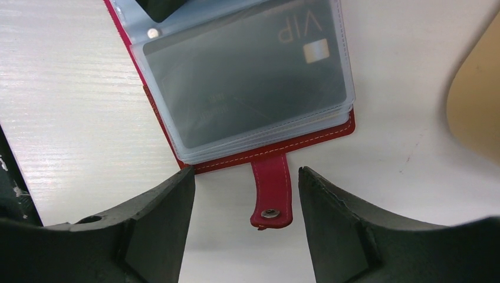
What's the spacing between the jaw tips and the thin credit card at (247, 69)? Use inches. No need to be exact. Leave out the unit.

2

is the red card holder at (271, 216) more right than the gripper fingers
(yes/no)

Yes.

